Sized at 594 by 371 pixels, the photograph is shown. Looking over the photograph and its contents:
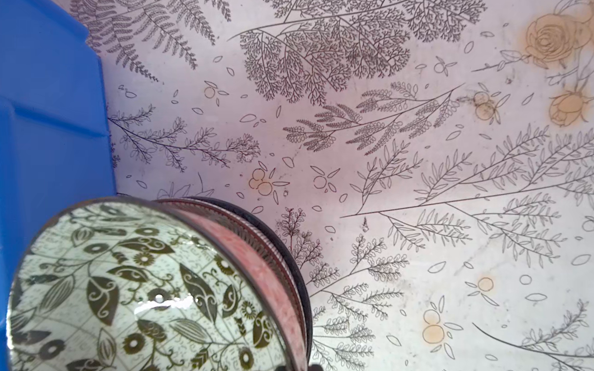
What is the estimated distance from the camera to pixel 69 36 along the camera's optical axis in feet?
0.650

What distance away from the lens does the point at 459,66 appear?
192 millimetres

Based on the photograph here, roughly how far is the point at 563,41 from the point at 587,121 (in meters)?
0.046

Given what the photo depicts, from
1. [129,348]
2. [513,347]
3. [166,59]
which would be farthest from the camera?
[166,59]

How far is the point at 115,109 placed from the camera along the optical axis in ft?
0.736

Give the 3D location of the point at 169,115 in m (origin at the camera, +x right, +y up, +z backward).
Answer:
(-0.089, 0.045, -0.218)

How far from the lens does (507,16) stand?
0.621ft

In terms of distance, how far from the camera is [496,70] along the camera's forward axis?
0.618 ft

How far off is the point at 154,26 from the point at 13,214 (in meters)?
0.152

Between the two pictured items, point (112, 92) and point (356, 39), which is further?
point (112, 92)

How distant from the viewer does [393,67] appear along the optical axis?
0.197m

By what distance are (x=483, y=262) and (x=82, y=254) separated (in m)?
0.208

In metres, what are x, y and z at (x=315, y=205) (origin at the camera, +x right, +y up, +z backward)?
(0.012, -0.013, -0.199)

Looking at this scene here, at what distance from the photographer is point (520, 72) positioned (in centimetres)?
18.6

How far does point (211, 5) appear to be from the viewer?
8.59 inches

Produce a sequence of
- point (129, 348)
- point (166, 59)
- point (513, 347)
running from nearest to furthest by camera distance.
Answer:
point (129, 348), point (513, 347), point (166, 59)

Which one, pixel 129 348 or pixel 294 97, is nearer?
pixel 129 348

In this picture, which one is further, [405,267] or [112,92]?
[112,92]

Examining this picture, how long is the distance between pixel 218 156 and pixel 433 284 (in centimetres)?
16.1

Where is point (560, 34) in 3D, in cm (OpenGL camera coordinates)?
(15.5, 8.2, -18.4)

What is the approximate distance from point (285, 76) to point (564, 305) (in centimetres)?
21.6

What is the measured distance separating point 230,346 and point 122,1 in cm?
23.2

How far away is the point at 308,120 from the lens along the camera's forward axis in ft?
0.667
